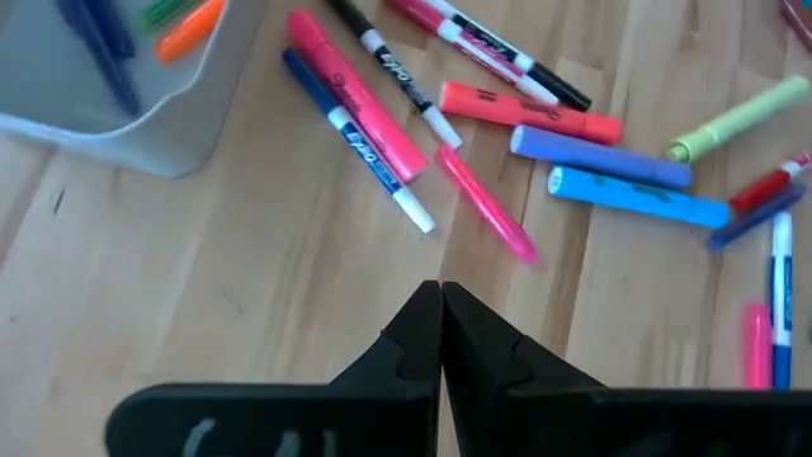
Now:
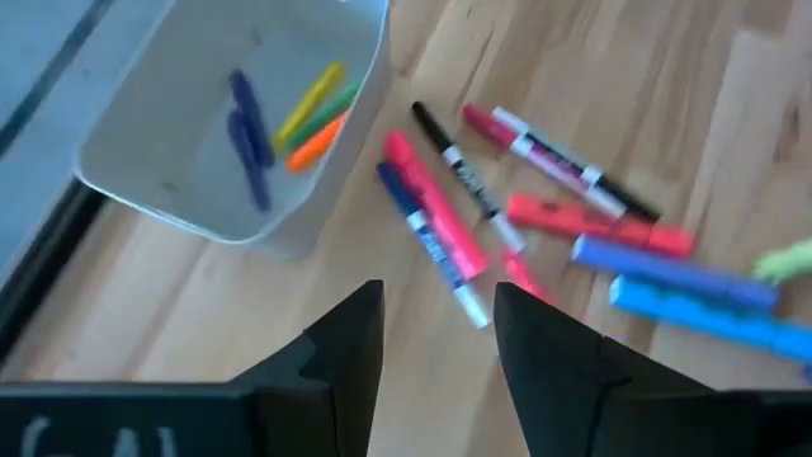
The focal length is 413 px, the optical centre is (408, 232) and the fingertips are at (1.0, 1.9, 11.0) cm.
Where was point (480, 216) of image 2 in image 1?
[410, 111]
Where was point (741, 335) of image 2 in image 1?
[663, 214]
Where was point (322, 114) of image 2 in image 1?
out of view
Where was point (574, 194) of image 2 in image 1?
[507, 83]
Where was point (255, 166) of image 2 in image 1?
[108, 52]
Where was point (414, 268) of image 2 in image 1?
[340, 175]
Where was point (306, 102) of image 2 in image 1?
out of view
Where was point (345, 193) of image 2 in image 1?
[242, 92]
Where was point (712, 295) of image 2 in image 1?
[640, 179]
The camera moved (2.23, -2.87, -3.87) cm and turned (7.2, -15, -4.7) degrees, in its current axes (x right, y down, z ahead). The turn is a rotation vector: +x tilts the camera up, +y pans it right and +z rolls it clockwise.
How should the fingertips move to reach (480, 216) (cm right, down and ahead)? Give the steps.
Match in image 1: (410, 111)
Lens distortion: small
Corrected for the turn = (410, 111) rotated by (-7.2, 15, 4.7) degrees = (527, 167)
Disparity in y = 167 - 216 = -49 px
Pixels from centre = 167 - 232 = -65 px
Depth = (focal length * move down - pixels from centre * move ahead) / disparity = (413 * (-2.87) - (-65) * (-3.87)) / (-49) = (-1185.31 - 251.55) / (-49) = -1436.86 / (-49) = 29.3 cm
Right of the camera = (x - centre x) * depth / focal length = (480 - 408) * 29.3 / 413 = 5.1 cm
Down from the camera = (y - centre y) * depth / focal length = (216 - 232) * 29.3 / 413 = -1.1 cm
From the fingertips = (right, down, depth) - fingertips = (5.1, -1.1, 29.3) - (1.0, 1.9, 11.0) = (4.1, -3.0, 18.3) cm
Is that point where the fingertips would close? no
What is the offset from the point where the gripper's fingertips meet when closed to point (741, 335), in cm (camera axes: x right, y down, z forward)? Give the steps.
Match in image 1: (663, 214)
Lens distortion: small
Corrected for the turn = (663, 214) rotated by (-7.2, 15, 4.7) degrees = (847, 300)
Disparity in x = 847 - 741 = 106 px
Pixels from centre = 847 - 408 = 439 px
Depth = (focal length * move right - pixels from centre * move ahead) / disparity = (413 * 2.23 - 439 * (-3.87)) / 106 = (920.99 - (-1698.93)) / 106 = 2619.92 / 106 = 24.7 cm
Right of the camera ≈ 20.2 cm
Down from the camera ≈ 6.3 cm
From the fingertips = (right, down, depth) - fingertips = (20.2, 6.3, 24.7) - (1.0, 1.9, 11.0) = (19.2, 4.4, 13.7) cm
Is that point where the fingertips would close? no
